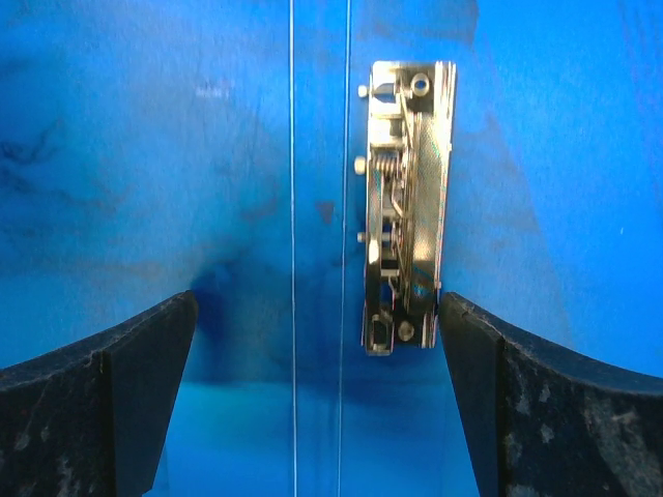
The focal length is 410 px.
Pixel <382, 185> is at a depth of 14.0 centimeters.
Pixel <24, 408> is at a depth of 6.7 centimeters.
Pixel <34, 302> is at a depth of 15.2 centimeters.
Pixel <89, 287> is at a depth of 15.1 centimeters.
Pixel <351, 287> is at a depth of 15.0 centimeters.
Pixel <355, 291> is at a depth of 15.0 centimeters.
